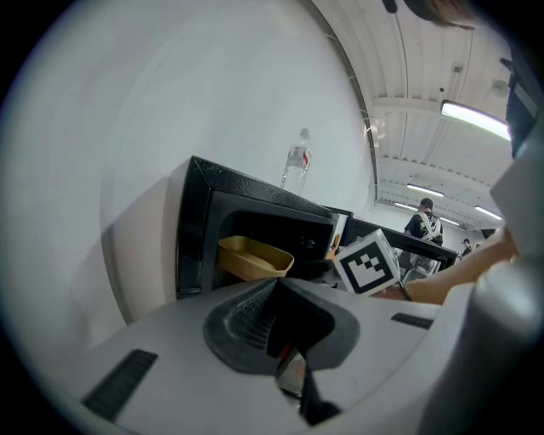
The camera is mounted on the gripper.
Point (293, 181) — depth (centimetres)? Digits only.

34.7

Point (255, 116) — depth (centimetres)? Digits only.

43.8

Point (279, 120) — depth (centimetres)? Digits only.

51.9

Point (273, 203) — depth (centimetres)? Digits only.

14.9

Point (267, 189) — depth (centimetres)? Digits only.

13.7

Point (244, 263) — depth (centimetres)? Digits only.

22.2

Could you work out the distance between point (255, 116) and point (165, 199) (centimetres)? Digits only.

44.8

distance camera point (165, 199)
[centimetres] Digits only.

31.7

